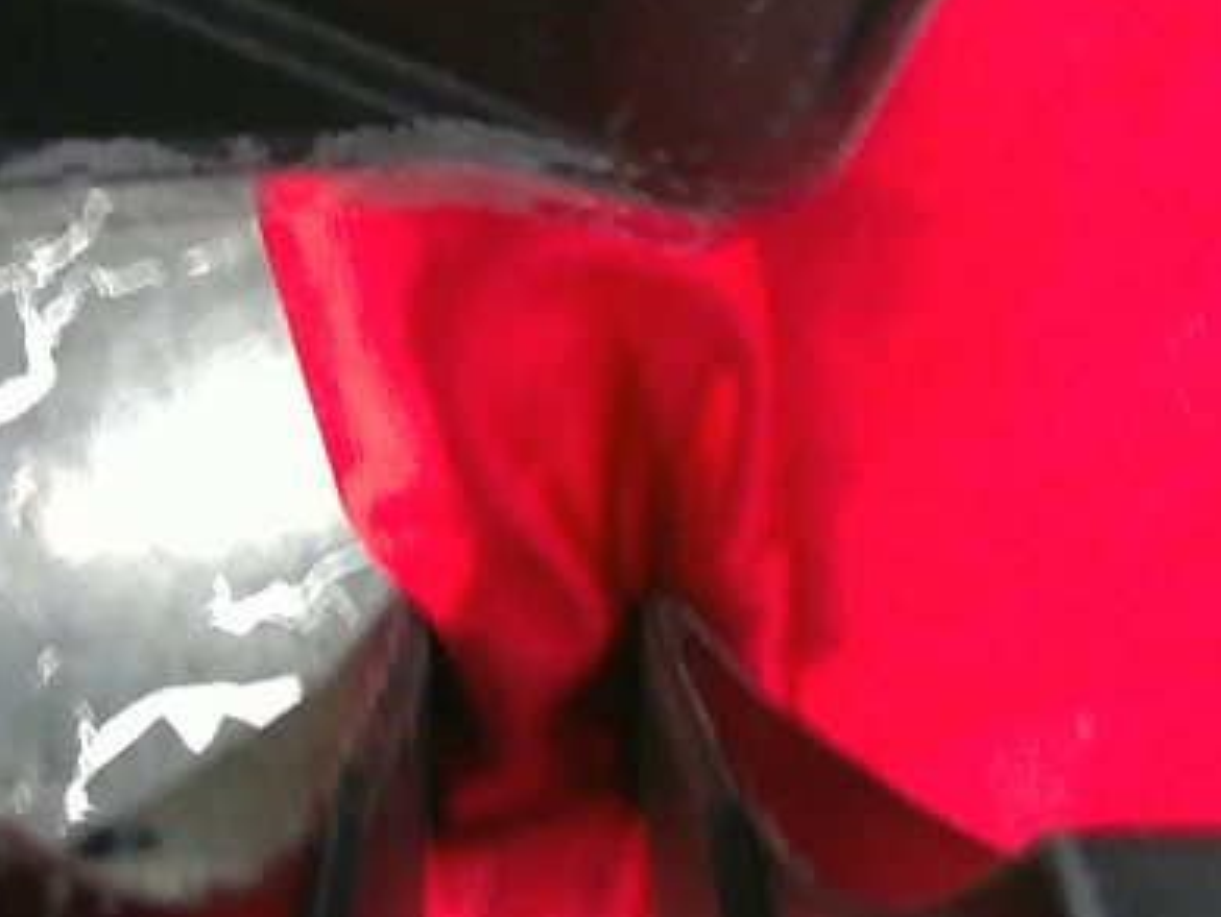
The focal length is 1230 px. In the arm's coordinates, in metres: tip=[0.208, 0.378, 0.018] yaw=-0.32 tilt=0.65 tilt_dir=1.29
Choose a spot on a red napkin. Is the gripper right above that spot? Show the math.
Red napkin: at (1084, 455)
Going straight down, the gripper lands at: (536, 611)
Offset right in the picture: about 0.067 m
Offset up in the picture: about 0.018 m
Picture right, in the arm's axes = (cos(yaw), sin(yaw)) = (cos(-0.32), sin(-0.32)) = (0.949, -0.315)
Picture up, in the arm's axes = (-sin(yaw), cos(yaw)) = (0.315, 0.949)
Move = offset right * picture right + offset up * picture up = 0.067 * (0.949, -0.315) + 0.018 * (0.315, 0.949) = (0.069, -0.004) m
Target = tip + move = (0.208, 0.378) + (0.069, -0.004) = (0.277, 0.374) m
Distance to move = sqrt(0.069^2 + (-0.004)^2) = 0.069 m
Lined up (within 0.02 m)? 0.069 >= 0.02, so no
